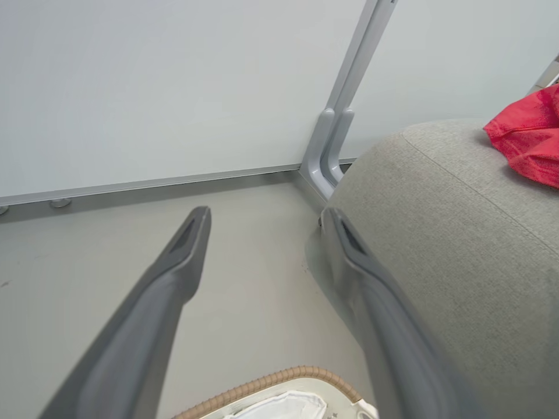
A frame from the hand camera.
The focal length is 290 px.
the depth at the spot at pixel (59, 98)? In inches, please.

15 inches.

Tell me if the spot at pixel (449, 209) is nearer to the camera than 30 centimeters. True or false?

False.

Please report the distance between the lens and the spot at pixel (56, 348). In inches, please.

15 inches.

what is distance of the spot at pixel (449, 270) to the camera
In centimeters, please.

35 centimeters.

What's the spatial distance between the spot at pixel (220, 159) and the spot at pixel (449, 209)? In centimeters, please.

43 centimeters.

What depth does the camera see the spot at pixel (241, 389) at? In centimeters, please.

29 centimeters.

